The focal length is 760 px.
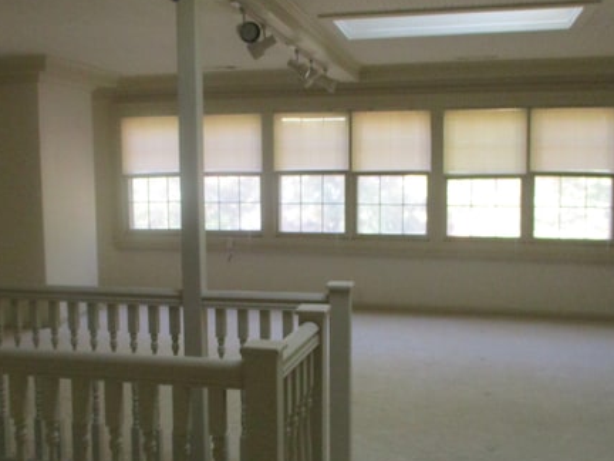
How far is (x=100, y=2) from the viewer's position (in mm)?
5002

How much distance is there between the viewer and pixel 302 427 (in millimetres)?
2582

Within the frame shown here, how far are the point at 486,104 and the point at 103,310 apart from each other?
4.76 meters

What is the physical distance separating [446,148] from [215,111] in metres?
2.76

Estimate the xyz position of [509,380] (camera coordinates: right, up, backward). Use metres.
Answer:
(1.51, -1.12, -5.73)

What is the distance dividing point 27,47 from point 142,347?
288cm

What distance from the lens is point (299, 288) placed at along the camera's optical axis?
897 centimetres

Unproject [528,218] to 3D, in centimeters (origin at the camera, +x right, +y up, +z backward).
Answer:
(240, 13, -845)

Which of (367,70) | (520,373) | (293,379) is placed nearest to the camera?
(293,379)

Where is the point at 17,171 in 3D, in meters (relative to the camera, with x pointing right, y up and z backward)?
(-2.89, 0.59, -7.48)

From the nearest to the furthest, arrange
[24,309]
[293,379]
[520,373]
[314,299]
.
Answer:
1. [293,379]
2. [314,299]
3. [520,373]
4. [24,309]

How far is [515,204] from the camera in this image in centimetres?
848

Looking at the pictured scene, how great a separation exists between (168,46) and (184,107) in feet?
10.7

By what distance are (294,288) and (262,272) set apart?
0.46 meters

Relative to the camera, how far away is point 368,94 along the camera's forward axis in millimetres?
8704

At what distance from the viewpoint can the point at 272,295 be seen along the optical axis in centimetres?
366

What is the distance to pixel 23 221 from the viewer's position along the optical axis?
295 inches

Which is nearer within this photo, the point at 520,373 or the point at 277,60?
the point at 520,373

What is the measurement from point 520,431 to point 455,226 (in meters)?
4.29

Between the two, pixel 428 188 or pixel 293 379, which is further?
pixel 428 188

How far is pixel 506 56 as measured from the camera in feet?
25.3

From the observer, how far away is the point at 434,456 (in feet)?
13.7
